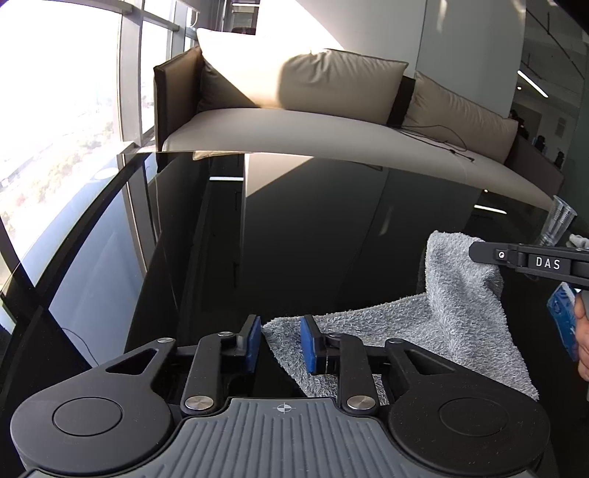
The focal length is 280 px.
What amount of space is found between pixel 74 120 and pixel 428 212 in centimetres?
160.1

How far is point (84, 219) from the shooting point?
0.250 meters

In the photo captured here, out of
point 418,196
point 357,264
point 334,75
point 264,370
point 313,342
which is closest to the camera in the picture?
point 313,342

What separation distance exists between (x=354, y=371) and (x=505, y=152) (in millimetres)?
2022

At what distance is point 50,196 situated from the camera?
905mm

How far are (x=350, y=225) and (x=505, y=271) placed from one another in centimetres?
21.8

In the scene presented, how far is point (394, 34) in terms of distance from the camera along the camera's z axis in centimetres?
105.4

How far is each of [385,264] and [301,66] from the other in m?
1.035

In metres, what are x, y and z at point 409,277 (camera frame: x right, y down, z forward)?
(0.118, 0.019, 0.232)

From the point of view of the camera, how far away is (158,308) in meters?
0.181

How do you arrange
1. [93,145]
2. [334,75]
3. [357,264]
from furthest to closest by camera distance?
[93,145], [334,75], [357,264]

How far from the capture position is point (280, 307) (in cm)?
19.5

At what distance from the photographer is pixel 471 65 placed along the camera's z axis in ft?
3.643

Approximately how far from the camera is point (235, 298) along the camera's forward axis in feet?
0.646

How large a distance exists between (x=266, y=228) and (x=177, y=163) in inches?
8.31

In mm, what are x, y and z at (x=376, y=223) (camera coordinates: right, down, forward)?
(108, -39, 299)

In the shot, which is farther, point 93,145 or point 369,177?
point 93,145

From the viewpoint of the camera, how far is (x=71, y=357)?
0.137 metres

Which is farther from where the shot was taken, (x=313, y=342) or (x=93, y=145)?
(x=93, y=145)

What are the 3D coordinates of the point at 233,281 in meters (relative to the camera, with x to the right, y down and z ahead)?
(-0.037, 0.018, 0.210)

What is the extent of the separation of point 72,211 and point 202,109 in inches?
35.17

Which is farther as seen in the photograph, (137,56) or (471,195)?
(137,56)

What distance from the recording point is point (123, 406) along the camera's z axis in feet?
0.172
